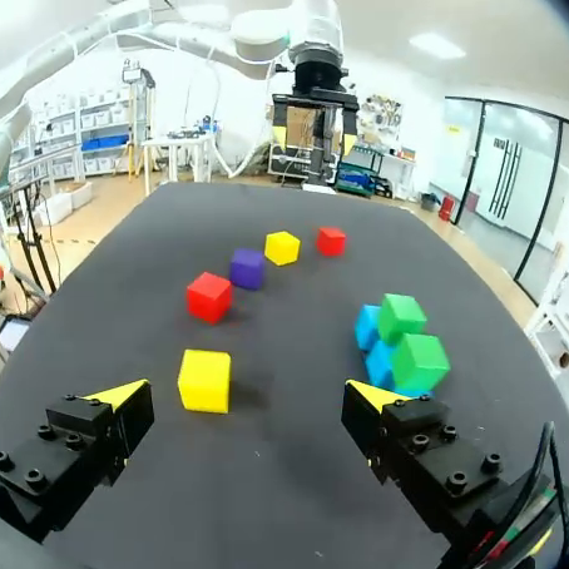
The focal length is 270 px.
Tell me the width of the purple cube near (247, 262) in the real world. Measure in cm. It measures about 3 cm.
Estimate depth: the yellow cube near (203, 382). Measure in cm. Looks like 15 cm.
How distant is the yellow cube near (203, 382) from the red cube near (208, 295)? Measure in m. Best guess: 0.09 m.
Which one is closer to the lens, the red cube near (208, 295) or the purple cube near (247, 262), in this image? It's the red cube.
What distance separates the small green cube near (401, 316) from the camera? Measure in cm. Approximately 18 cm.
